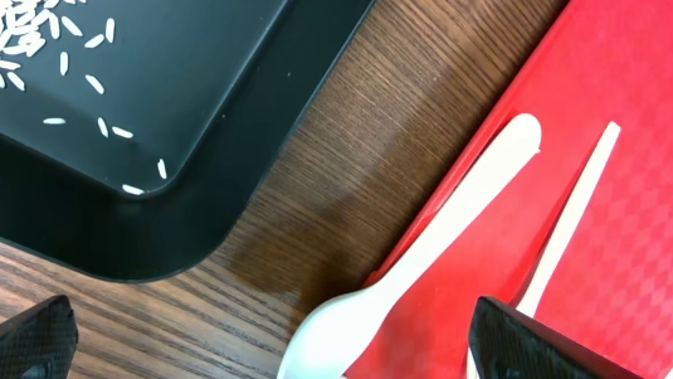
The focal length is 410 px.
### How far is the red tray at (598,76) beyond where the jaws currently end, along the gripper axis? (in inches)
Around 4.7 inches

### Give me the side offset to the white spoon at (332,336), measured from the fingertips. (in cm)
Right 2.1 centimetres

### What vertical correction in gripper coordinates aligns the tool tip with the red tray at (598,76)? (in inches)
Up 1.2 inches

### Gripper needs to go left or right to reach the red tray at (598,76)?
Right

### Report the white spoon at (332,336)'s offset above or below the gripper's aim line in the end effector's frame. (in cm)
Down 4.6 centimetres

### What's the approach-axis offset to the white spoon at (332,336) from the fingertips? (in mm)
Around 36 millimetres

